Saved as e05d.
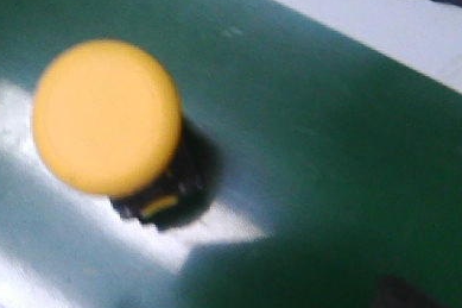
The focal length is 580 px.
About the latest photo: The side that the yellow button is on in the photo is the left.
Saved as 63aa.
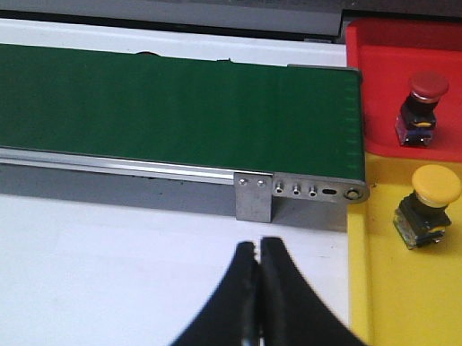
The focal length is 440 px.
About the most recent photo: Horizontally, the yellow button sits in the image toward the right.
